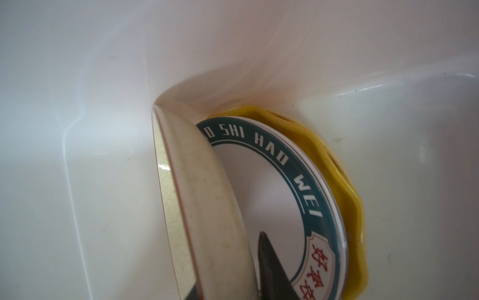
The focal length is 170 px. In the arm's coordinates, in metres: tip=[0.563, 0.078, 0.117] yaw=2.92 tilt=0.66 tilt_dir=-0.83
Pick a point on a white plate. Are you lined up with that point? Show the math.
White plate: pixel (272, 186)
Where the gripper would land if lowered vertically: (274, 208)
Error right in the image ≈ -0.002 m
Error up in the image ≈ 0.017 m
Image right, in the arm's axes = (cos(yaw), sin(yaw)) = (cos(2.92), sin(2.92)) = (-0.976, 0.220)
Image up, in the arm's axes = (-sin(yaw), cos(yaw)) = (-0.220, -0.976)
Move = error right × image right + error up × image up = -0.002 × (-0.976, 0.220) + 0.017 × (-0.220, -0.976) = (-0.002, -0.017) m
Goal = tip + move = (0.563, 0.078) + (-0.002, -0.017) = (0.561, 0.061) m
Distance to move = √((-0.002)² + (-0.017)²) = 0.017 m
Lined up (within 0.02 m)? 0.017 < 0.02, so yes
